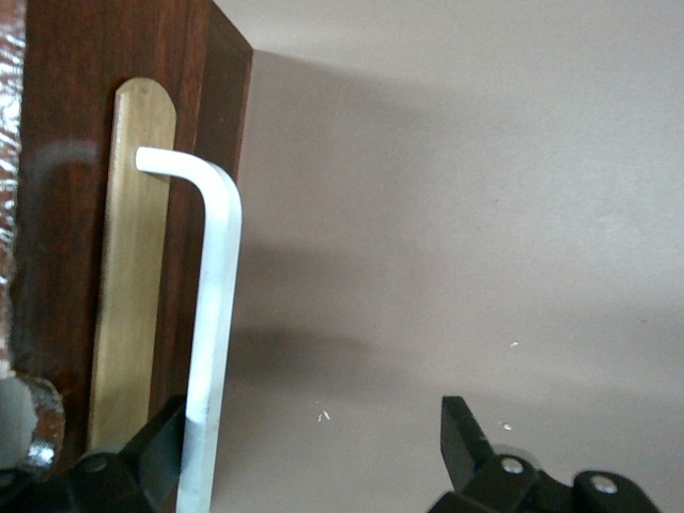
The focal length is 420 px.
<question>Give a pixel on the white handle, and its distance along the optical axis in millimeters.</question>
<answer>(208,332), 128 mm</answer>
